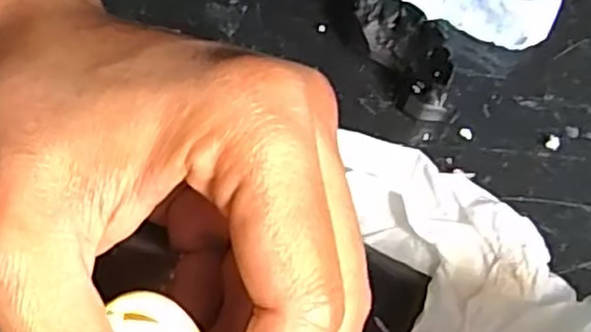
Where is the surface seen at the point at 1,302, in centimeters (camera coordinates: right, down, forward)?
(-6.0, 2.8, 13.7)

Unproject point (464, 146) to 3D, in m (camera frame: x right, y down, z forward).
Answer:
(0.056, -0.006, 0.236)

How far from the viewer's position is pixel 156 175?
0.473 feet

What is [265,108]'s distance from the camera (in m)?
0.139

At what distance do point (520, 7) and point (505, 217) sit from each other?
78 mm

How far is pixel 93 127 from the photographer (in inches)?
5.65

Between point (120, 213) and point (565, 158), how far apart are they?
153 millimetres

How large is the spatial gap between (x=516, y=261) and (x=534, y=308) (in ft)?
0.043

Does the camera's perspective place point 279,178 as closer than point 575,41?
Yes

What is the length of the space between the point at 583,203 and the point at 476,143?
3.8cm

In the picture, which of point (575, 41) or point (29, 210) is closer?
point (29, 210)

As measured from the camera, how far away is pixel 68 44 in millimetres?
155

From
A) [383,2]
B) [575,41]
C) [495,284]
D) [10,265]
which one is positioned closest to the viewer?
[10,265]

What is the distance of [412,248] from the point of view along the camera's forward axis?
0.213 metres

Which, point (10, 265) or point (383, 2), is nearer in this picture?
point (10, 265)

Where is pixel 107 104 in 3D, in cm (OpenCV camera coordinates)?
(-4.0, -1.3, 14.4)

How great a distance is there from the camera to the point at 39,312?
13.7 cm

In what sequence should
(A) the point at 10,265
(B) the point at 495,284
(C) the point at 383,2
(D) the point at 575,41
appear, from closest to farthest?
(A) the point at 10,265
(B) the point at 495,284
(C) the point at 383,2
(D) the point at 575,41

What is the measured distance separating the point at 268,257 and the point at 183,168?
26 mm

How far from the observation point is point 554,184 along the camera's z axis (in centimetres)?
23.1

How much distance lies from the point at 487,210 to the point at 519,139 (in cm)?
4.7

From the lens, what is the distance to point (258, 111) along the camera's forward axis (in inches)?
5.44

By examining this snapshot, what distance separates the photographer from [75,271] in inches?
5.66
